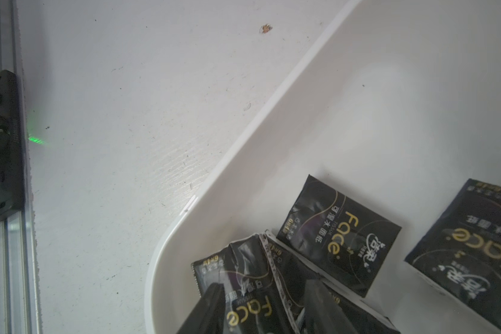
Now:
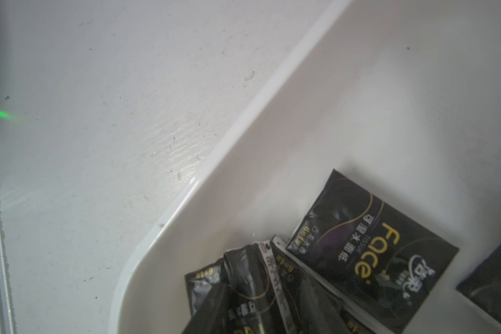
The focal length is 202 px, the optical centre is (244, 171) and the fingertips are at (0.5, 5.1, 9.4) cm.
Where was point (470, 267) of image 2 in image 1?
[413, 242]
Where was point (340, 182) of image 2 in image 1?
[313, 183]
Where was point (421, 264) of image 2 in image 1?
[375, 240]
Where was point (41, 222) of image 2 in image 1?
[71, 230]
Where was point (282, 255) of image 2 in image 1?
[273, 243]
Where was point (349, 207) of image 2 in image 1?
[321, 201]
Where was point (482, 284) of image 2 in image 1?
[420, 253]
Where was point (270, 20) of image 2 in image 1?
[263, 66]
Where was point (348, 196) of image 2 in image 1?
[319, 193]
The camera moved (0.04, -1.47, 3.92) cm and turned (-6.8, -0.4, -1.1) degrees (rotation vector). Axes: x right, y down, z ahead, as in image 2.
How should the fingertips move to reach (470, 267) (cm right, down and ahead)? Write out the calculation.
In image 1: (413, 242)
Lens distortion: small
Corrected for the turn = (413, 242) rotated by (6.8, 0.4, 1.1) degrees = (408, 219)
Parallax in x = 408 - 470 = -62 px
Pixels from centre = 408 - 244 = 164 px
Depth = (focal length * move right - pixels from centre * move ahead) / parallax = (202 * 0.04 - 164 * 3.92) / (-62) = (8.08 - 642.88) / (-62) = -634.8 / (-62) = 10.2 cm
Right of the camera ≈ 11.5 cm
Down from the camera ≈ 4.6 cm
Offset = (right, down, depth) - fingertips = (11.5, 4.6, 10.2) - (0.5, 5.1, 9.4) = (11.0, -0.5, 0.8) cm
Between the fingers? no
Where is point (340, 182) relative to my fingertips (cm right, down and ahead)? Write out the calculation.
In image 1: (313, 183)
Lens distortion: small
Corrected for the turn = (313, 183) rotated by (6.8, 0.4, 1.1) degrees = (315, 160)
Parallax in x = 315 - 340 = -25 px
Pixels from centre = 315 - 244 = 71 px
Depth = (focal length * move right - pixels from centre * move ahead) / parallax = (202 * 0.04 - 71 * 3.92) / (-25) = (8.08 - 278.32) / (-25) = -270.24 / (-25) = 10.8 cm
Right of the camera = (x - centre x) * depth / focal length = (340 - 244) * 10.8 / 202 = 5.1 cm
Down from the camera = (y - centre y) * depth / focal length = (182 - 171) * 10.8 / 202 = 0.6 cm
Offset = (right, down, depth) - fingertips = (5.1, 0.6, 10.8) - (0.5, 5.1, 9.4) = (4.6, -4.5, 1.4) cm
Between the fingers? no
